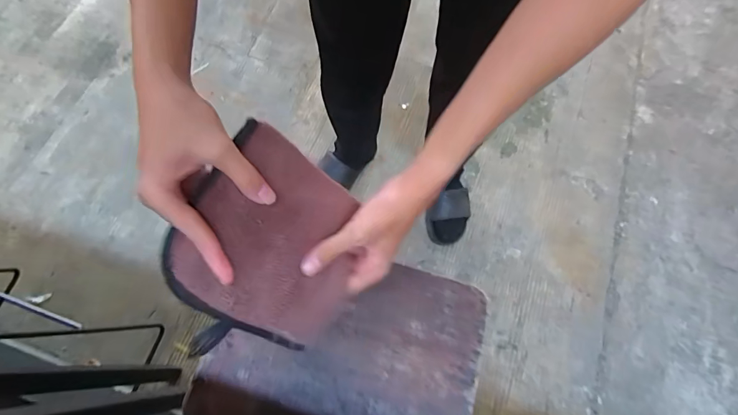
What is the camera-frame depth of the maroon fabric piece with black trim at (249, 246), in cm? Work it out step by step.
Edge pixels: (287, 139), (199, 311)
Real size parallel to the image plane ~ 16.9 cm
Apparent size = sqrt((287 - 199)**2 + (311 - 139)**2) = 193 px
Focal length ~ 380 px
Depth = focal length * real size / apparent size = 380 * 16.9 / 193 = 33.3 cm
